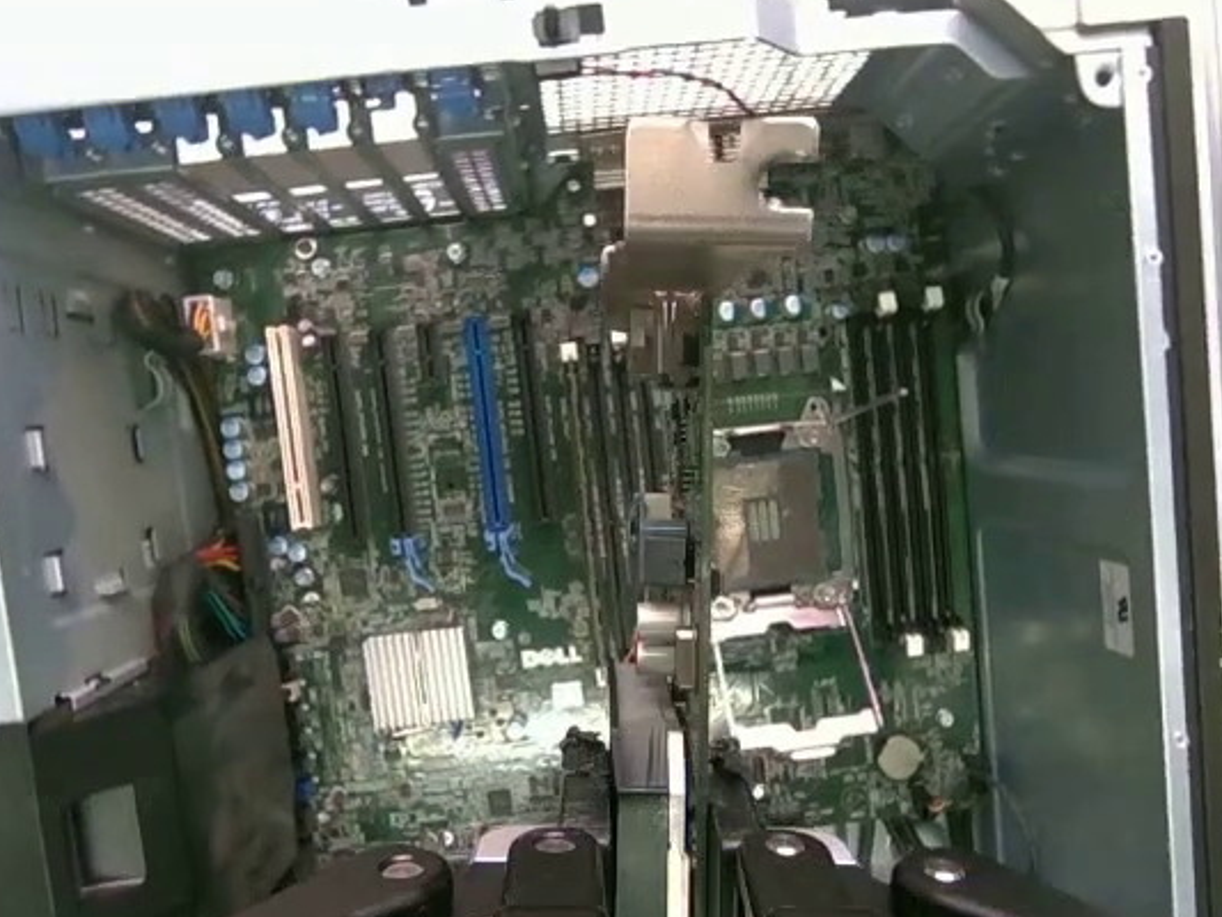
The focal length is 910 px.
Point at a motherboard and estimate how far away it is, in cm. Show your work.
Pixel: (445, 450)
Edges: (270, 587), (959, 457)
Size in pixels = sqrt((959 - 270)^2 + (587 - 457)^2) = 701 px
Actual size ≈ 30.8 cm
Depth = focal length * actual size / size in pixels = 910 * 30.8 / 701 = 40.0 cm
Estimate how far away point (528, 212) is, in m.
0.39
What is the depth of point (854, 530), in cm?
40.0
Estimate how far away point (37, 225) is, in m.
0.28
